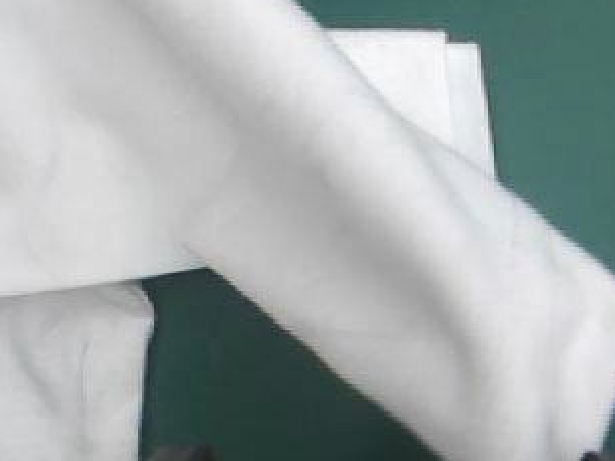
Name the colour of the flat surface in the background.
Dark green.

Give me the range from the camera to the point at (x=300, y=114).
16.7 cm.

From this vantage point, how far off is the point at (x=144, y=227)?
19.5 cm.

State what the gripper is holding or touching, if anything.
The gripper seems to be touching a piece of white fabric at the lower right.

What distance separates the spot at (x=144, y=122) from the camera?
19.0 cm.

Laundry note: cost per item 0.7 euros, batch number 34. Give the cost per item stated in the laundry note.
0.7 euros

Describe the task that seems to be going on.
White fabric is being handled, perhaps to fold or spread it.

